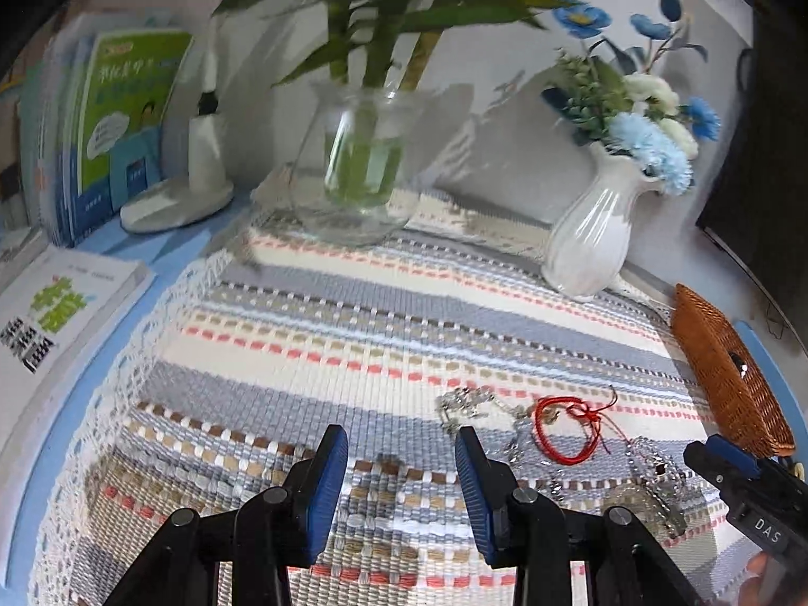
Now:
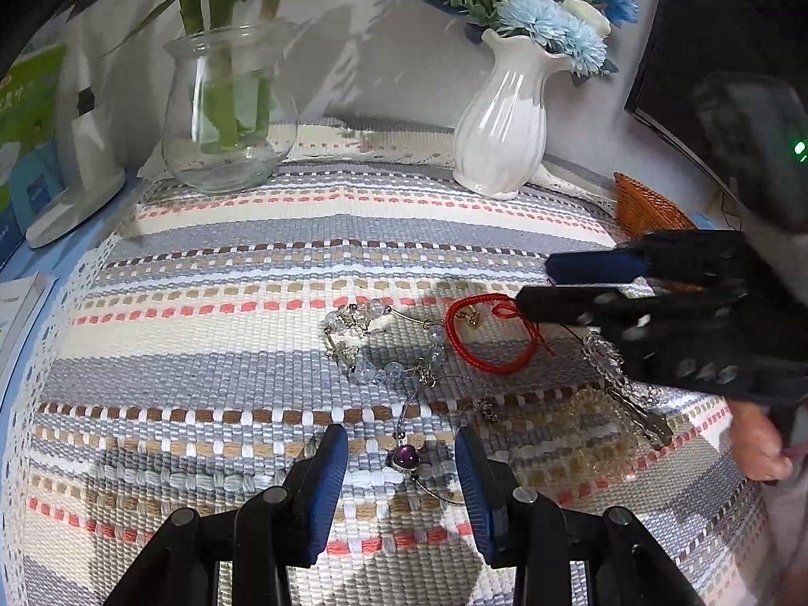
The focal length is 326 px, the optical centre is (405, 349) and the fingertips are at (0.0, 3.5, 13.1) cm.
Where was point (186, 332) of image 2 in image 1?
[312, 378]
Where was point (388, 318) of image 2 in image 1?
[490, 404]
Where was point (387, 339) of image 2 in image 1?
[487, 422]
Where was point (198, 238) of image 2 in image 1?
[319, 286]
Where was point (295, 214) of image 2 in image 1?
[410, 287]
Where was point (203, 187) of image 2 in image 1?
[319, 230]
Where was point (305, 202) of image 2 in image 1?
[419, 276]
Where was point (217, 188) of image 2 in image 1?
[334, 236]
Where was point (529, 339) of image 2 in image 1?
[592, 437]
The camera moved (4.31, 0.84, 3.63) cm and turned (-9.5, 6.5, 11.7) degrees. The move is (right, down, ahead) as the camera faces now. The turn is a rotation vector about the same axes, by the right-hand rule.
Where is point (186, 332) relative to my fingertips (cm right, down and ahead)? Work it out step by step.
In image 1: (312, 378)
Lens distortion: too large to triangulate
Depth by eye ≈ 14.4 cm
Right of the camera ≈ -11.6 cm
Down from the camera ≈ -0.9 cm
From the fingertips = (right, down, depth) − fingertips = (-11.6, -0.9, 14.4) − (0.0, 3.5, 13.1) = (-11.6, -4.4, 1.3) cm
If I closed now, would that point be between the fingertips? no
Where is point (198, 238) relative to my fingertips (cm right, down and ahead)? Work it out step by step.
In image 1: (319, 286)
Lens distortion: too large to triangulate
Depth by eye ≈ 19.1 cm
Right of the camera ≈ -14.9 cm
Down from the camera ≈ -8.1 cm
From the fingertips = (right, down, depth) − fingertips = (-14.9, -8.1, 19.1) − (0.0, 3.5, 13.1) = (-14.9, -11.6, 6.0) cm
If I closed now, would that point be between the fingertips? no
